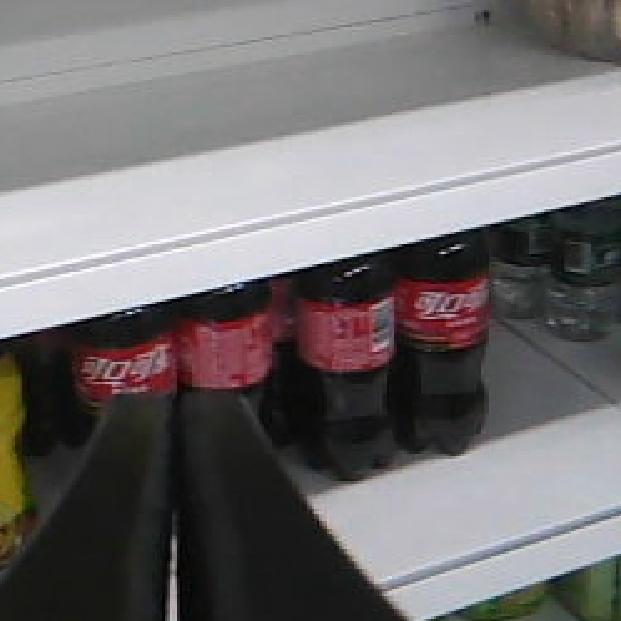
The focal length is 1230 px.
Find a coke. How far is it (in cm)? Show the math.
Location: (440, 290)
Edge pixels: (396, 338), (484, 342)
Size in the image = sqrt((484 - 396)^2 + (342 - 338)^2) = 88 px
Actual size ≈ 6.9 cm
Depth = focal length * actual size / size in the image = 1230 * 6.9 / 88 = 96.4 cm
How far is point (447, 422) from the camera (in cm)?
100.2
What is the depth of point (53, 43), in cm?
102.2
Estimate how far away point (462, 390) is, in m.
0.99
